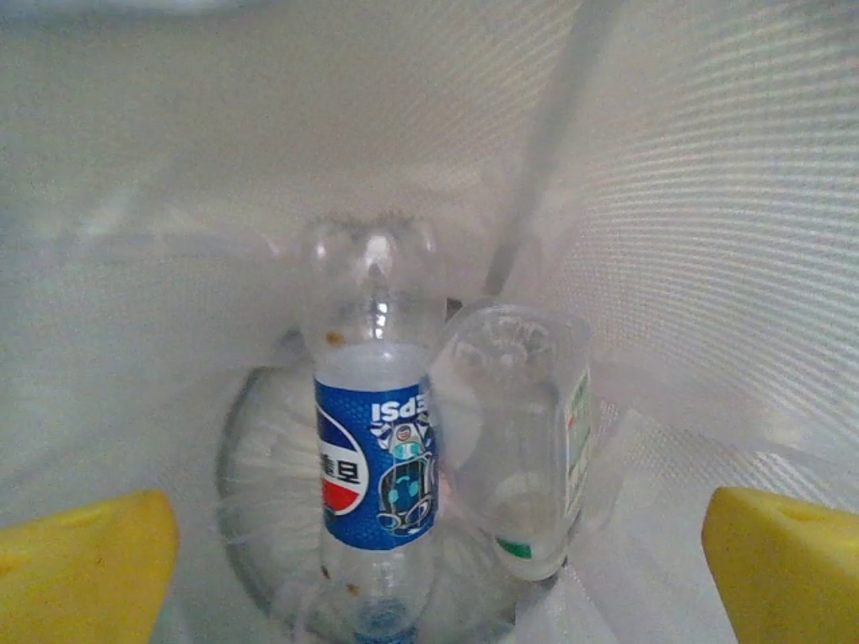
**Question:** is the Pepsi bottle at (377,463) to the right of the robot's gripper? True or false?
**Answer:** False

**Question:** Which way must the thin bag at (698,201) move, left or right in the image, to line up with the gripper?
**Answer:** Left

**Question:** Quick question: up or down in the image to get the gripper away from the thin bag at (698,201)?
**Answer:** Down

**Question:** If the gripper picked up the Pepsi bottle at (377,463), would it bring it closer to the camera or farther from the camera to place it at the thin bag at (698,201)?
**Answer:** Closer

